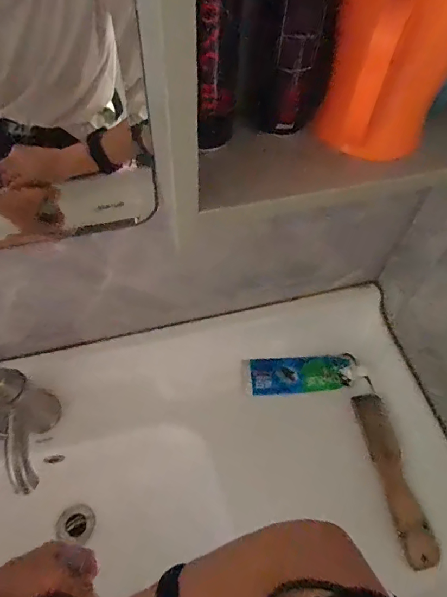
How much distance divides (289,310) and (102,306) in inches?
11.73

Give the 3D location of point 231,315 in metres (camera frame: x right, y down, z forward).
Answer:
(0.013, 0.028, 0.660)

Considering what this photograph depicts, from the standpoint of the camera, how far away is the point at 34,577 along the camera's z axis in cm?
40.1

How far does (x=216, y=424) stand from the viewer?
648mm

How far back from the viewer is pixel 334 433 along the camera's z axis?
0.638 m

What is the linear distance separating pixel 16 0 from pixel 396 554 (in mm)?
920

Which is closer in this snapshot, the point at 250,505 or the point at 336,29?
the point at 336,29

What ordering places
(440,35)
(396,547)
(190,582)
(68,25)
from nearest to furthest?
1. (440,35)
2. (190,582)
3. (396,547)
4. (68,25)

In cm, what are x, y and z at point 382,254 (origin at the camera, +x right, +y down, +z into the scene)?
(23.9, -6.5, 63.8)

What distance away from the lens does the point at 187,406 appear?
65.5 cm

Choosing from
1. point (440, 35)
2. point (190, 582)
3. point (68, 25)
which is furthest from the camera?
point (68, 25)

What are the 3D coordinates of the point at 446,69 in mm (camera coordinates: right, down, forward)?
(142, -146, 273)

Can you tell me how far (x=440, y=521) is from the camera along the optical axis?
22.40 inches

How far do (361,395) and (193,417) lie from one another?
0.852ft

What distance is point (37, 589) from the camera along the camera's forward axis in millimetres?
395

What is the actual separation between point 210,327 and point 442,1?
48.7 centimetres

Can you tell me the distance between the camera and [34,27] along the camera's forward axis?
61.3 cm

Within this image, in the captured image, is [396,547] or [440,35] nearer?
[440,35]

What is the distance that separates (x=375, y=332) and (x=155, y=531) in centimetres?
45.3

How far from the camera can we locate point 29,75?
658 millimetres

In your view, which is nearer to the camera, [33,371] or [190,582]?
[190,582]

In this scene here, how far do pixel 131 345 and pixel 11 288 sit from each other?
0.216 m

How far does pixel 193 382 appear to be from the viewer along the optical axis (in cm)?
65.8
